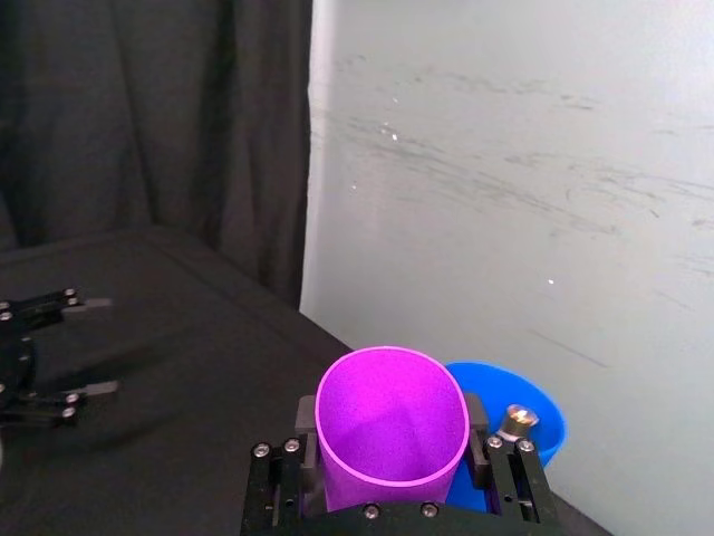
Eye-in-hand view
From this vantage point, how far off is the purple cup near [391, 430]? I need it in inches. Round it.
Depth: 7 inches.
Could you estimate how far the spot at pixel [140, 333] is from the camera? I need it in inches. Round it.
The depth is 20 inches.
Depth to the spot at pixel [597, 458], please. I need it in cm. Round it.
Somewhere near 66 centimetres.
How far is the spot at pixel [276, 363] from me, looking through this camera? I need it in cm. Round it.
Its depth is about 49 centimetres.
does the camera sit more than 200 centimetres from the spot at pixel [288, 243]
no
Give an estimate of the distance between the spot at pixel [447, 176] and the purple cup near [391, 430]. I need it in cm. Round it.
Straight line: 59 centimetres.
